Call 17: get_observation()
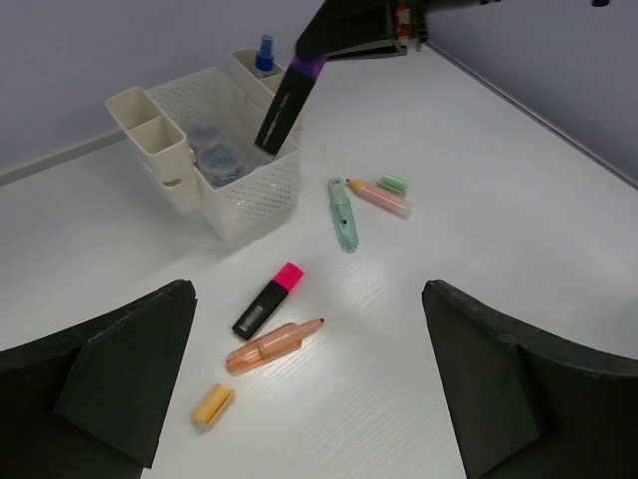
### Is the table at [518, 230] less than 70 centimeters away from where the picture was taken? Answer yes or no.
yes

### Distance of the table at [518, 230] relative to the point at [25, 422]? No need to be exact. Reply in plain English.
About 60 centimeters, straight-line.

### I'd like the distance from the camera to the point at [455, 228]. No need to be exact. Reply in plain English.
I'd estimate 55 centimeters.

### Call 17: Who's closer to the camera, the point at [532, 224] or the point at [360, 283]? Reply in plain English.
The point at [360, 283], by the look of it.

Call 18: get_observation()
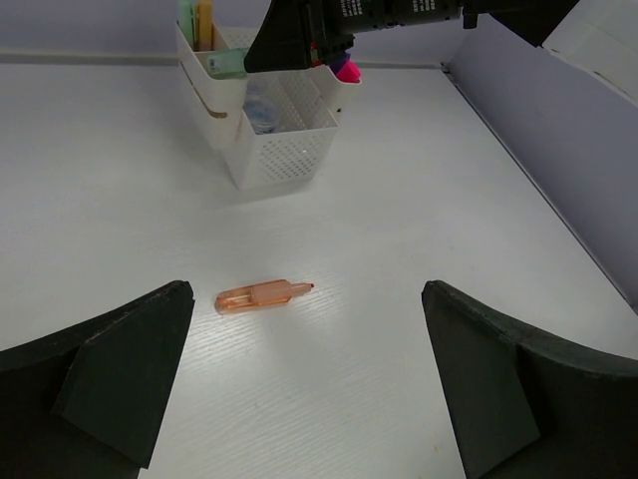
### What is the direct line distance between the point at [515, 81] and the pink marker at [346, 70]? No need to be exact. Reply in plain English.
Best guess: 53 centimeters.

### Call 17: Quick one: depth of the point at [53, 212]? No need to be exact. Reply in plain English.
Estimated at 50 centimeters.

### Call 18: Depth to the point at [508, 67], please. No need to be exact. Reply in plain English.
Somewhere near 84 centimeters.

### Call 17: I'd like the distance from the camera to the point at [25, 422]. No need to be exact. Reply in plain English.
Around 7 centimeters.

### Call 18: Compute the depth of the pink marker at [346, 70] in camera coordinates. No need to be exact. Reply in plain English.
Looks like 50 centimeters.

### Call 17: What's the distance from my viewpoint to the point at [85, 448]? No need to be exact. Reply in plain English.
Roughly 8 centimeters from the viewpoint.

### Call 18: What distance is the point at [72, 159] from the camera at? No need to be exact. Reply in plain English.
Approximately 45 centimeters.

